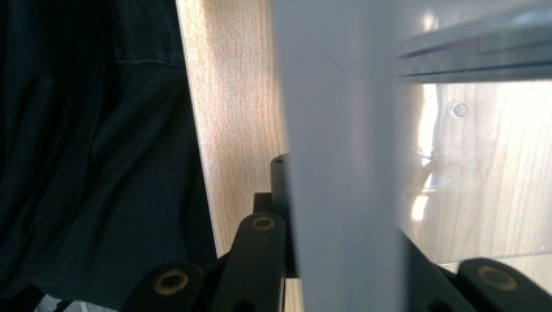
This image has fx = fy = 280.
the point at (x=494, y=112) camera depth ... 115 millimetres
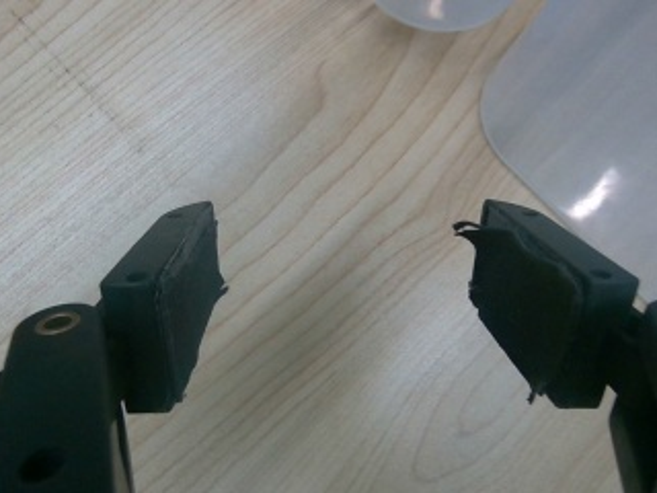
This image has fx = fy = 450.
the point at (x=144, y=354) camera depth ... 74 millimetres
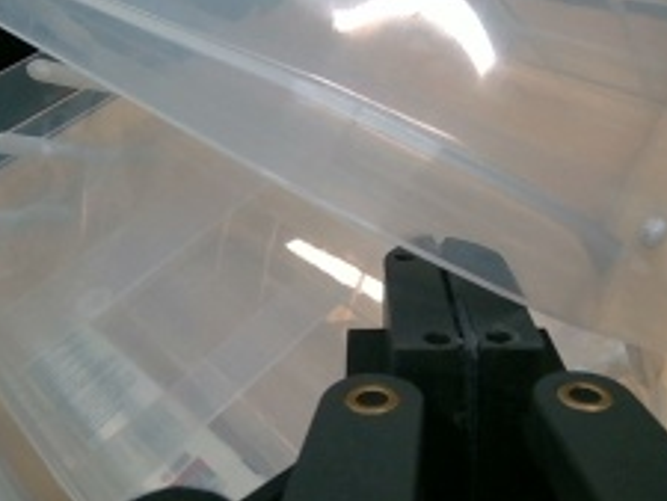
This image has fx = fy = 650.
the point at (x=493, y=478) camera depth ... 81 millimetres
